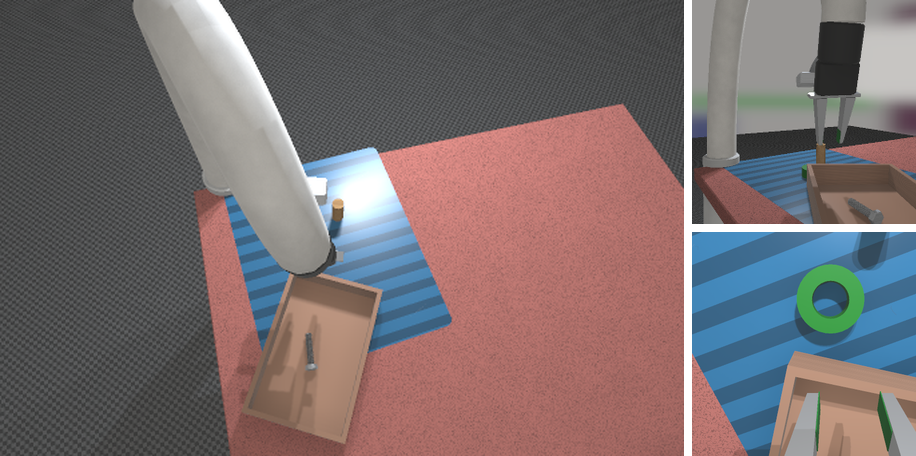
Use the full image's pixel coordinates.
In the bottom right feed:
The tray sits on which side of the fingers, left or right?
Answer: right
Compute the distance between the fingertips and the roll of tape.
Answer: Around 3.5 in to the roll of tape.
How far do you have to raise or lower the gripper, in its own frame, to point straight at the tray?
Answer: Nudge it 3.8 in down.
In gripper-forward terms, how far away is the tray from the tips?
Answer: 2.2 in or so.
